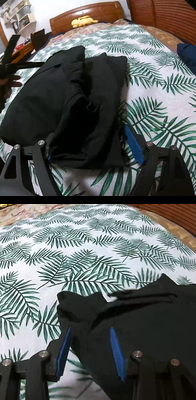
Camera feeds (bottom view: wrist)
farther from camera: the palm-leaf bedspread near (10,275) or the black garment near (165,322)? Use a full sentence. Looking at the palm-leaf bedspread near (10,275) and the black garment near (165,322), the one further back is the palm-leaf bedspread.
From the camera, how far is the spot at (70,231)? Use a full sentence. Measured from the camera, the spot at (70,231) is 39.3 cm away.
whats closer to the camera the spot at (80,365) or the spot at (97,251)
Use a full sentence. Of the spot at (80,365) and the spot at (97,251), the camera is closer to the spot at (80,365).
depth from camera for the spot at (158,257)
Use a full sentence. The spot at (158,257) lies at roughly 33.4 cm from the camera.
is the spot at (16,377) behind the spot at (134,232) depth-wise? No.
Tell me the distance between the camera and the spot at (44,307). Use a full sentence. In this image, the depth of the spot at (44,307) is roughly 21.0 cm.
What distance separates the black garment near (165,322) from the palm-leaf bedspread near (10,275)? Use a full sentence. Taking depth into account, the black garment near (165,322) and the palm-leaf bedspread near (10,275) are 34.1 cm apart.
